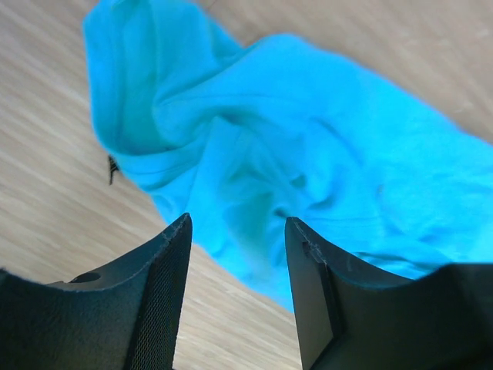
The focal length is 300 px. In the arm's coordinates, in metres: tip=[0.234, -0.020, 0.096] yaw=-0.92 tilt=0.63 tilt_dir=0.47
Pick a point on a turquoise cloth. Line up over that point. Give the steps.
Turquoise cloth: at (242, 138)
Going straight down, the gripper lands at: (229, 188)
Error right in the image: about 0.010 m
Error up in the image: about 0.034 m
Image right, in the arm's axes = (cos(yaw), sin(yaw)) = (cos(-0.92), sin(-0.92)) = (0.606, -0.796)
Image up, in the arm's axes = (-sin(yaw), cos(yaw)) = (0.796, 0.606)
Move = error right * image right + error up * image up = 0.010 * (0.606, -0.796) + 0.034 * (0.796, 0.606) = (0.033, 0.013) m
Target = tip + move = (0.234, -0.020) + (0.033, 0.013) = (0.267, -0.007) m
Distance to move = sqrt(0.033^2 + 0.013^2) = 0.035 m
Lined up before moving (within 0.02 m)? 0.035 >= 0.02, so no
